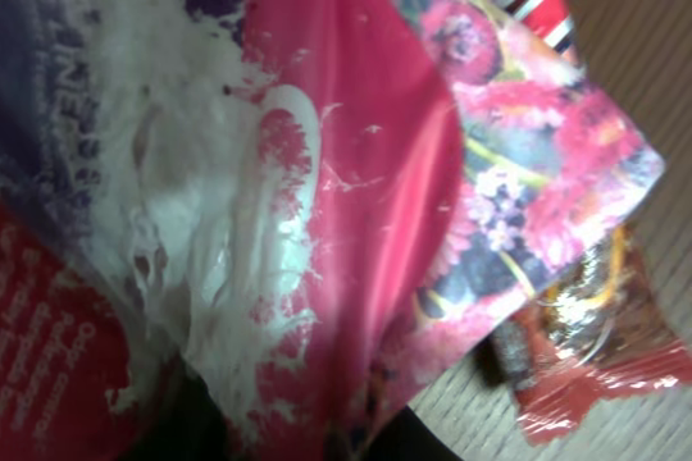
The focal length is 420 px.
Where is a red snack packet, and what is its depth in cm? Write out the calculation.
Position in the image: (587, 346)
Endpoints: (508, 376), (656, 305)
Span in the image = √((656 − 508)² + (376 − 305)²) = 164 px
Physical span ≈ 3.9 cm
Depth = focal length × physical span / span in the image = 420 × 3.9 / 164 = 10.0 cm
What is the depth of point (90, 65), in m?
0.086
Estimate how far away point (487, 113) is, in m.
0.068
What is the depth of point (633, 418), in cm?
11.9
